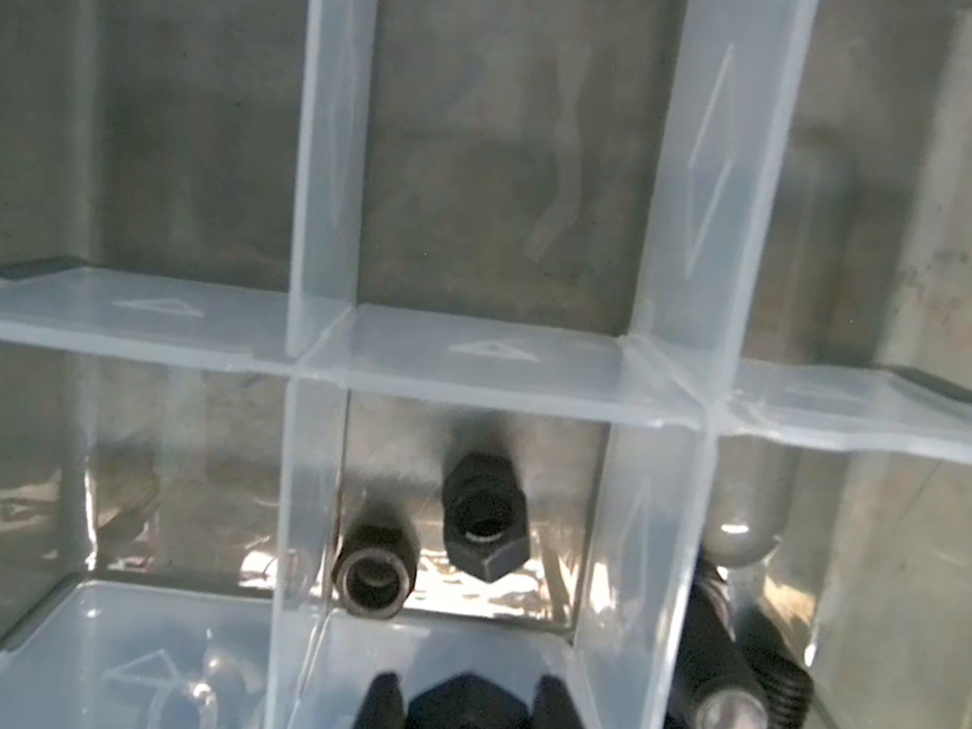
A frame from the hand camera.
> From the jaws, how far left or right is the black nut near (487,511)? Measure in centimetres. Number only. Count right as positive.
+0.7
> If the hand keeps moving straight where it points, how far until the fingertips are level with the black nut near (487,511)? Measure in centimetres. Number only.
5.0
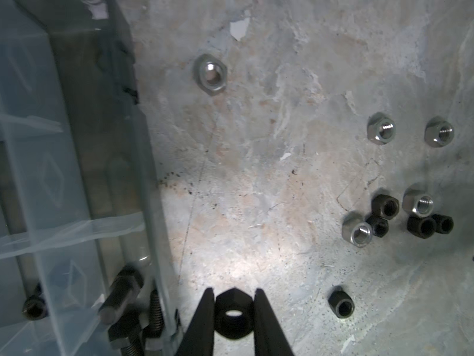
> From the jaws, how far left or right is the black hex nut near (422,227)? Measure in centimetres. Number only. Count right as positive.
+20.4
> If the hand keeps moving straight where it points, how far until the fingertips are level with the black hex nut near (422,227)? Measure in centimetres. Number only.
10.5
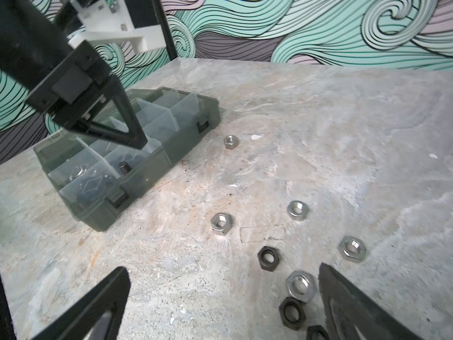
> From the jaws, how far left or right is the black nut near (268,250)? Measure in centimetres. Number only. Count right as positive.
+5.3
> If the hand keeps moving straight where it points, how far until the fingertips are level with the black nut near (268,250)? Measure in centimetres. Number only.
8.8
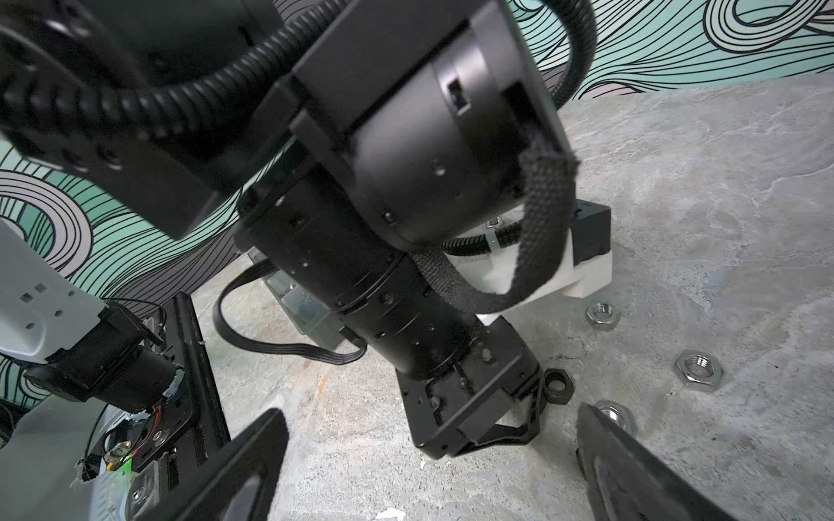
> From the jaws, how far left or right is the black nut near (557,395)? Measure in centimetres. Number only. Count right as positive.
+9.3
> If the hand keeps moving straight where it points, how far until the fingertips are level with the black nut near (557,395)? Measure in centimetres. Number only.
8.2
